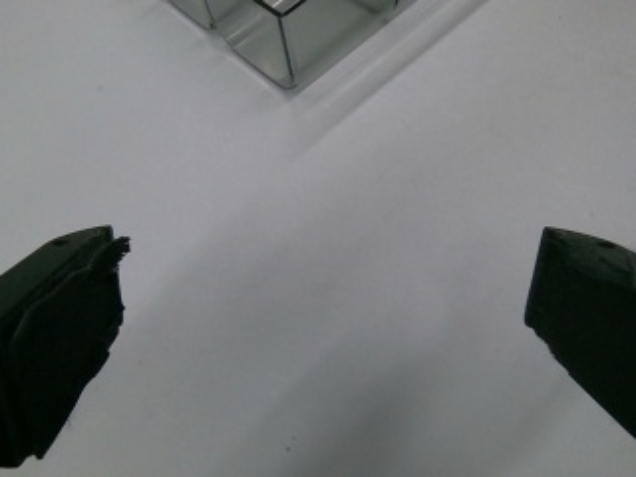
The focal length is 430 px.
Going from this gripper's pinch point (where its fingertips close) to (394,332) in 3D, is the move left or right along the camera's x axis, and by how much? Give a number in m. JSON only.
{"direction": "right", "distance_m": 0.022}

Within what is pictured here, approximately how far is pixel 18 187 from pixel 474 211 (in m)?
0.20

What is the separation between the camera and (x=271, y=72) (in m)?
0.20

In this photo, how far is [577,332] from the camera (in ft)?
0.27

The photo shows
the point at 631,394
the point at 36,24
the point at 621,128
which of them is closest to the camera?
the point at 631,394

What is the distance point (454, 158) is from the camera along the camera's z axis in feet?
0.56

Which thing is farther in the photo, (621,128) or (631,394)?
(621,128)

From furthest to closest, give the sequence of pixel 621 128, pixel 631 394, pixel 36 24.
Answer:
pixel 36 24 → pixel 621 128 → pixel 631 394

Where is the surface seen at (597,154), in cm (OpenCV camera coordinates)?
(10.3, -3.1, 16.5)

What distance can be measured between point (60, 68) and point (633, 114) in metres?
0.26

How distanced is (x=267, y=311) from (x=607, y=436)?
10.9 cm

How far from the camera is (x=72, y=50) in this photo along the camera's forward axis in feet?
0.73

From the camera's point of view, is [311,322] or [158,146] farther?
[158,146]

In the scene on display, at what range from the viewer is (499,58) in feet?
0.62

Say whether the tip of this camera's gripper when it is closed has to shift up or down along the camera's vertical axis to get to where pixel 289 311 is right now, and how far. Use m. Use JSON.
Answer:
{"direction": "down", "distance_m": 0.019}

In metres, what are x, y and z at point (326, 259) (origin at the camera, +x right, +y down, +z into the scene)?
(0.003, 0.008, 0.159)

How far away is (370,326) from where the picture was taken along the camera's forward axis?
0.15m

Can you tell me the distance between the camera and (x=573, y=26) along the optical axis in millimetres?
191

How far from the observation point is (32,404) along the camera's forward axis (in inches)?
2.44

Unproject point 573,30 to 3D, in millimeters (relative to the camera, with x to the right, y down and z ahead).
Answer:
(109, -89, 190)

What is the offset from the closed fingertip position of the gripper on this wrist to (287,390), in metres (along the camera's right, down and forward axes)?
(-0.014, 0.044, 0.028)

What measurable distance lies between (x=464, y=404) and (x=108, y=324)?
107 millimetres

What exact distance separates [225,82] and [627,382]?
0.607 ft

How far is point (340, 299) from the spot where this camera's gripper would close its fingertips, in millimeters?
42

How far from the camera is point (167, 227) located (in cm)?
17.1

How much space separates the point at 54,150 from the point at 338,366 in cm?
16.4

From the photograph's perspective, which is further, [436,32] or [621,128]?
[436,32]
